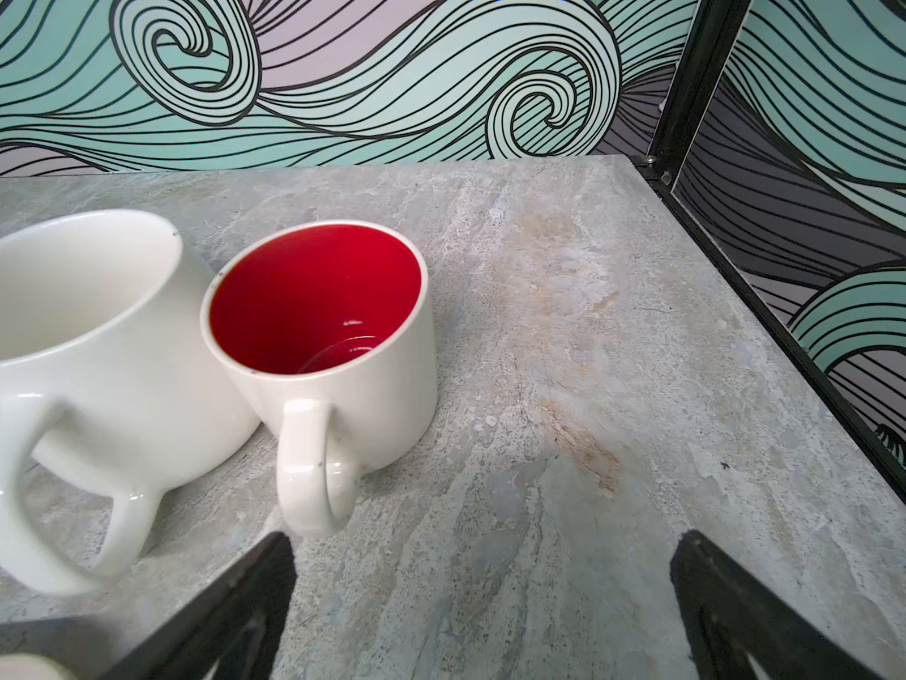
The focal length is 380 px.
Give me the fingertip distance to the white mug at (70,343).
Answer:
about 14.3 centimetres
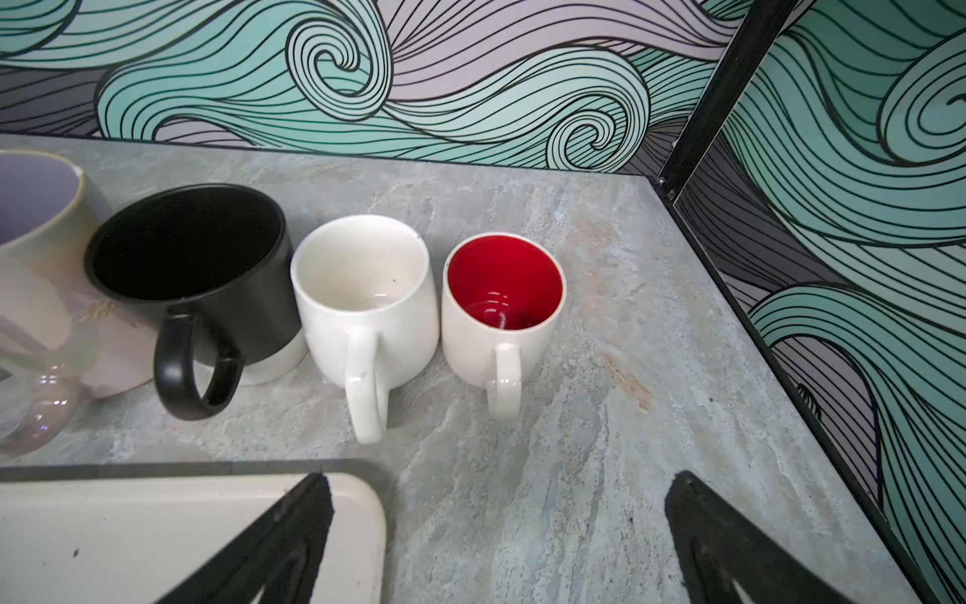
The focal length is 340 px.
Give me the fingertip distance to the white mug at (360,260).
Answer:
about 20.0 centimetres
